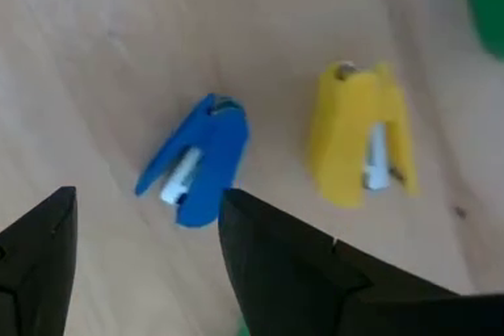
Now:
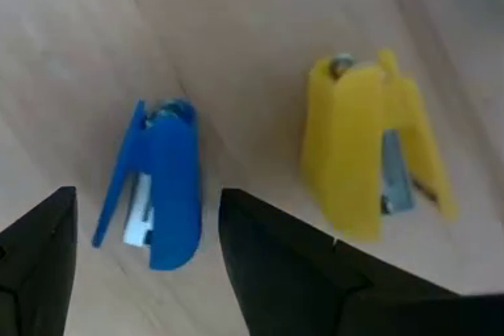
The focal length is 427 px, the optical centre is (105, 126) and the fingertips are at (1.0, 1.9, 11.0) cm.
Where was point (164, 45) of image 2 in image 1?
[209, 38]
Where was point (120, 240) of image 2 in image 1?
[156, 196]
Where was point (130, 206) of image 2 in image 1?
[172, 171]
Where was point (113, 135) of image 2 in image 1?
[160, 110]
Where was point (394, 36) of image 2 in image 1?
[387, 50]
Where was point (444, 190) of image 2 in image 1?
[410, 174]
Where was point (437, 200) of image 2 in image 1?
[404, 180]
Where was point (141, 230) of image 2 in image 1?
[176, 191]
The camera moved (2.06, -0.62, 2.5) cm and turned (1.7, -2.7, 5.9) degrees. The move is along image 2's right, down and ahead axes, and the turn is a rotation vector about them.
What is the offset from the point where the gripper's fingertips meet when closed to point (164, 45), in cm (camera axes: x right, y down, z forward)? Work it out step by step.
Same point in image 1: (209, 38)
Lens distortion: small
Corrected for the turn = (209, 38) rotated by (-1.7, 2.7, -5.9) degrees = (221, 39)
Parallax in x = 221 - 164 = 57 px
Pixels from centre = 221 - 105 = 116 px
Depth = (focal length · move right - pixels from centre · move ahead) / parallax = (427 · 2.06 - 116 · 2.5) / 57 = (879.62 - 290) / 57 = 589.62 / 57 = 10.3 cm
Right of the camera = (x - centre x) · depth / focal length = (164 - 105) · 10.3 / 427 = 1.4 cm
Down from the camera = (y - centre y) · depth / focal length = (45 - 126) · 10.3 / 427 = -2.0 cm
From the fingertips = (right, down, depth) - fingertips = (1.4, -2.0, 10.3) - (1.0, 1.9, 11.0) = (0.4, -3.9, -0.7) cm
Would the fingertips close on that exact spot? no
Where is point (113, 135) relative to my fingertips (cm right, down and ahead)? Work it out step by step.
Same point in image 1: (160, 110)
Lens distortion: small
Corrected for the turn = (160, 110) rotated by (-1.7, 2.7, -5.9) degrees = (179, 116)
Parallax in x = 179 - 113 = 66 px
Pixels from centre = 179 - 105 = 74 px
Depth = (focal length · move right - pixels from centre · move ahead) / parallax = (427 · 2.06 - 74 · 2.5) / 66 = (879.62 - 185) / 66 = 694.62 / 66 = 10.5 cm
Right of the camera = (x - centre x) · depth / focal length = (113 - 105) · 10.5 / 427 = 0.2 cm
Down from the camera = (y - centre y) · depth / focal length = (135 - 126) · 10.5 / 427 = 0.2 cm
From the fingertips = (right, down, depth) - fingertips = (0.2, 0.2, 10.5) - (1.0, 1.9, 11.0) = (-0.8, -1.7, -0.5) cm
Would the fingertips close on that exact spot? maybe
